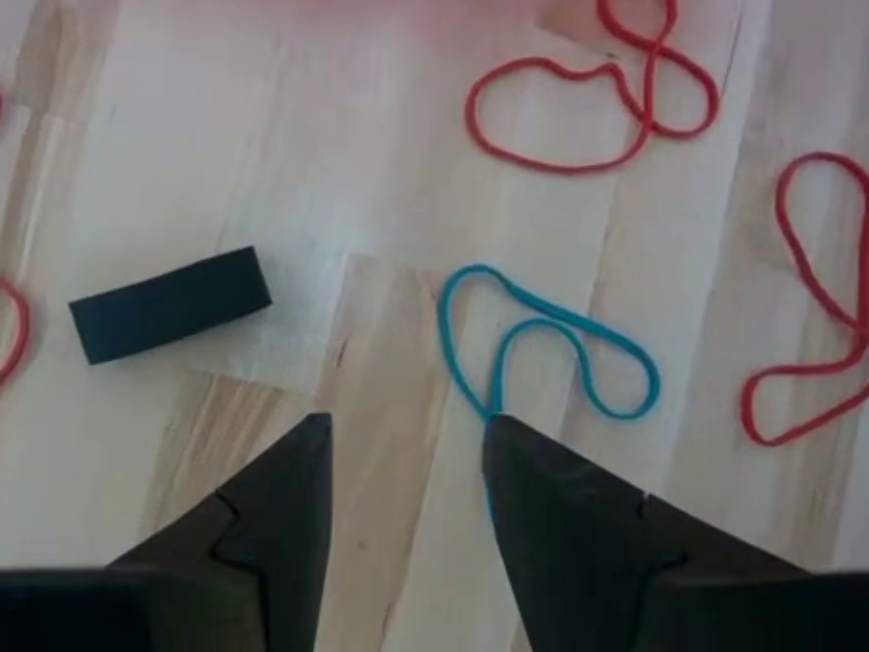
left/right distance from the fingertips to the small black block near (143,316)
Use centimetres. Reply in plain English.

About 7.0 cm to the left, I think.

Give the along-axis distance from the fingertip plane to the small black block near (143,316). Use centimetres. Reply in plain English.

The small black block near (143,316) is 6.9 cm ahead.

